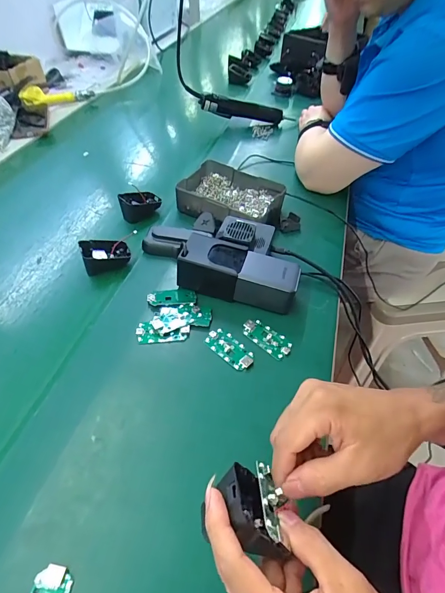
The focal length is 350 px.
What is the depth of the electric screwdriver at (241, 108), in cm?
82.1
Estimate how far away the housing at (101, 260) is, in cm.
50.8
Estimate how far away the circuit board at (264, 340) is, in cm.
43.6
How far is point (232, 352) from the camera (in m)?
0.42
